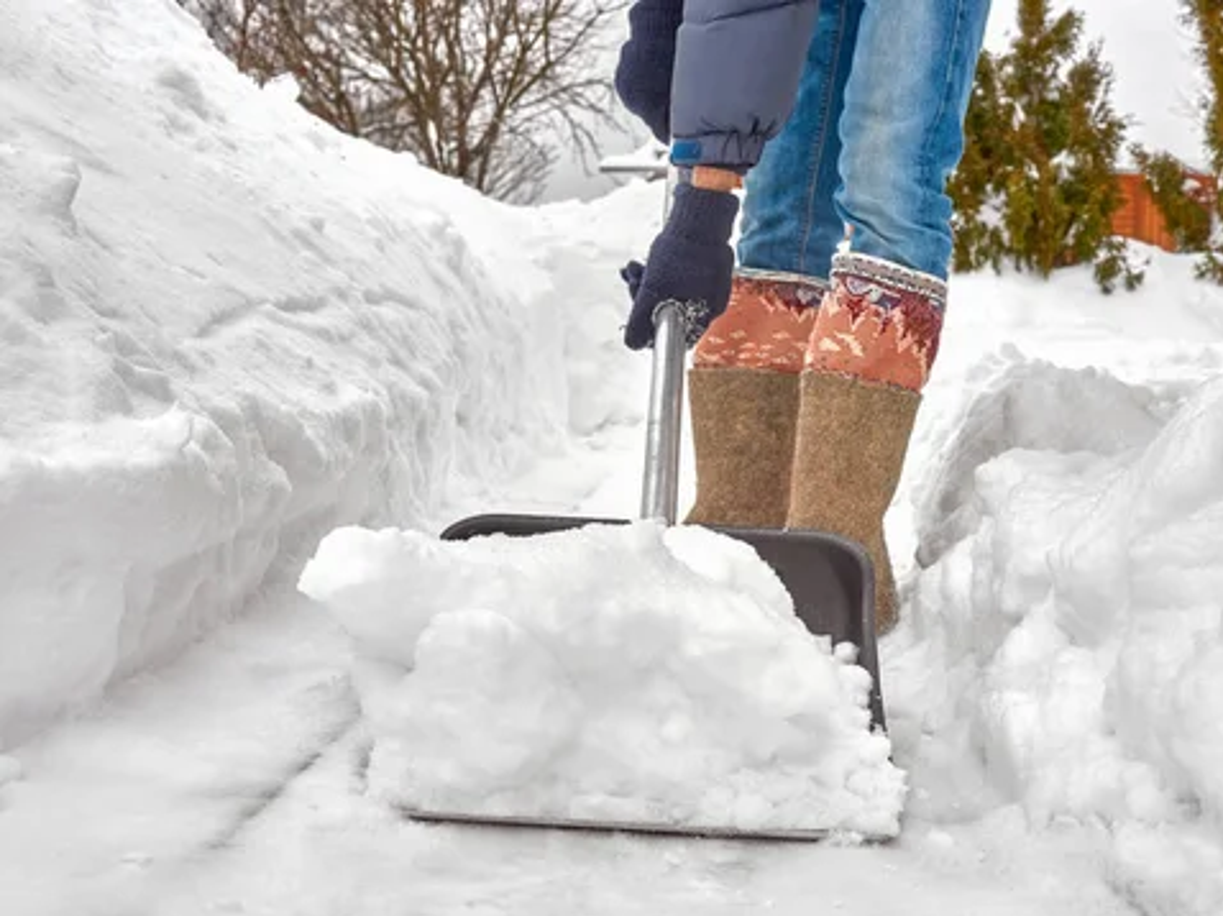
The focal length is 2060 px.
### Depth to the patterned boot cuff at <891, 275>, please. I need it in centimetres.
207.7

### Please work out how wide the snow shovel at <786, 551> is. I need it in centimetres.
45.6

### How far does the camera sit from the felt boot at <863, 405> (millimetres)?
2050

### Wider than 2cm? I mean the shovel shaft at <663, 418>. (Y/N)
Y

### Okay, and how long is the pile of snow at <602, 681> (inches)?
17.9

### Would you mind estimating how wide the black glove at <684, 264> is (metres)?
0.081

